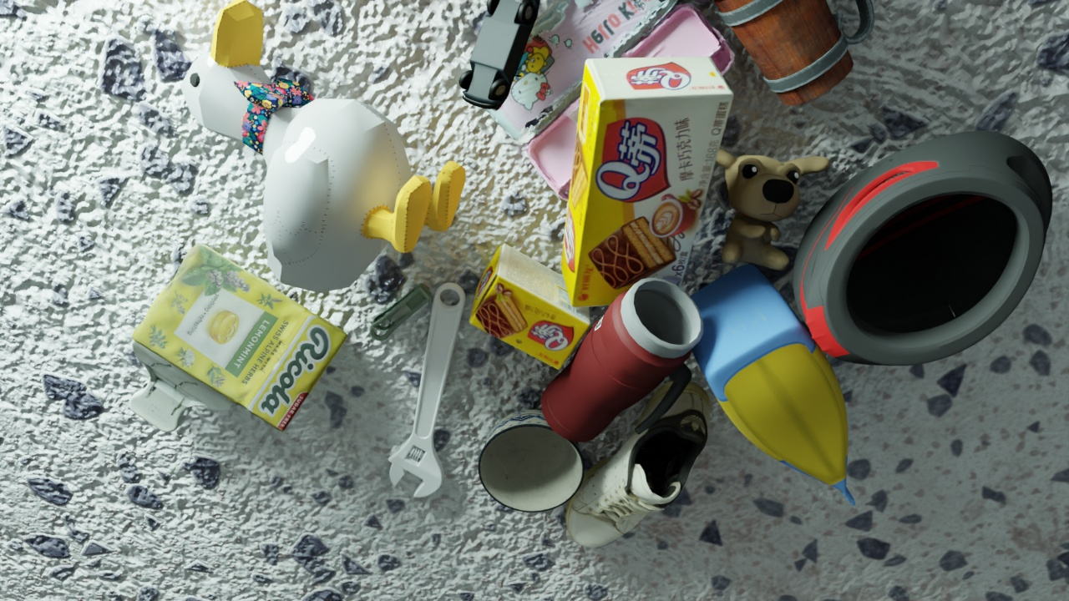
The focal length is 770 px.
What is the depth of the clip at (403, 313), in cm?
80.7
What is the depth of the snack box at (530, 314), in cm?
76.7
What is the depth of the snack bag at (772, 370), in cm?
75.5
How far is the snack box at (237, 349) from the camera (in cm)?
78.6
